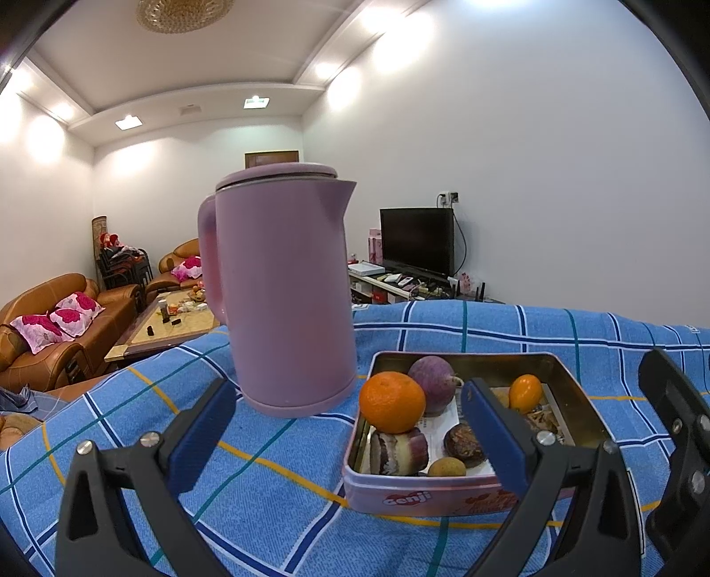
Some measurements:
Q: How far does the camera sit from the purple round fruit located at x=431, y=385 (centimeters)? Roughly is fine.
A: 22 centimeters
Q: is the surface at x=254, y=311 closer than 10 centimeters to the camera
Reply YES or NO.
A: NO
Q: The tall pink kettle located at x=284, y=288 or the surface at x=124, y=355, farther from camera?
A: the surface at x=124, y=355
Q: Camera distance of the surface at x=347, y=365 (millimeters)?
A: 275 millimeters
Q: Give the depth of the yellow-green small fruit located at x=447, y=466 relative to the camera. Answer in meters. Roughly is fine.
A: 0.15 meters
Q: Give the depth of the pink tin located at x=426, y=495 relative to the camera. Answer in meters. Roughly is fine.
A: 0.12 meters
